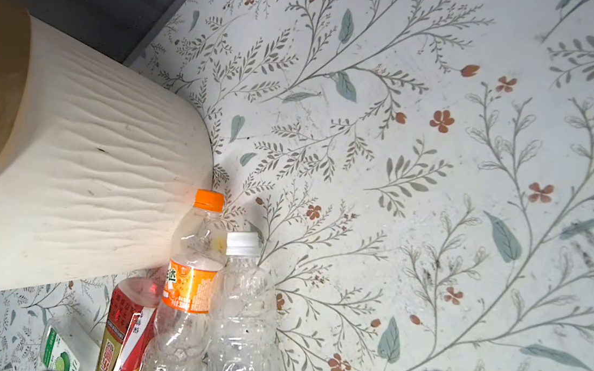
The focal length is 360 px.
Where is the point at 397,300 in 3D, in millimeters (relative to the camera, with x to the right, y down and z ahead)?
(77, 86, 305)

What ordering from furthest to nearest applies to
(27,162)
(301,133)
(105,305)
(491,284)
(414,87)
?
1. (105,305)
2. (301,133)
3. (414,87)
4. (491,284)
5. (27,162)

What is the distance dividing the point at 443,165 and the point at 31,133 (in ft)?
0.992

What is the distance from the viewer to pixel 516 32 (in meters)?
0.288

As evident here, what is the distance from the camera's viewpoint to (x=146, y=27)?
1.782 feet

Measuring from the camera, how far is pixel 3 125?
0.654ft

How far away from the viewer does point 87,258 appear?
0.308 metres

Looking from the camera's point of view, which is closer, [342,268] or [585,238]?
[585,238]

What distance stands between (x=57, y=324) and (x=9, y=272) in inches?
14.53

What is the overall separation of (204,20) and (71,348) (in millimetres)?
449

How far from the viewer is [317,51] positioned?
36.8cm

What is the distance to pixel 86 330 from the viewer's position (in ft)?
1.657

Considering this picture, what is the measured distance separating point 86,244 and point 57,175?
74 mm

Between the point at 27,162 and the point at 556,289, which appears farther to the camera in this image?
the point at 556,289

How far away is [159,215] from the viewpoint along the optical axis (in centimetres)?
35.2

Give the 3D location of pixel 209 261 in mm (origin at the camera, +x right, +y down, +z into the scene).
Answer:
(-90, 72, 356)

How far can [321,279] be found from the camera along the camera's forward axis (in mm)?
338

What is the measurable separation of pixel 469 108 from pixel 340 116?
0.103m

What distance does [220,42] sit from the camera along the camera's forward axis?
43.7 centimetres

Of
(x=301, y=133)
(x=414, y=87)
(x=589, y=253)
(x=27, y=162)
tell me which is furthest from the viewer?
(x=301, y=133)

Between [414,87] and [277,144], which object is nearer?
[414,87]

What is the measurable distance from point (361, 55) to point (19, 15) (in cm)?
28.6

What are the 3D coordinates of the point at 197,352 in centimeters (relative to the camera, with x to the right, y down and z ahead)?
(-10.5, 16.3, 36.4)
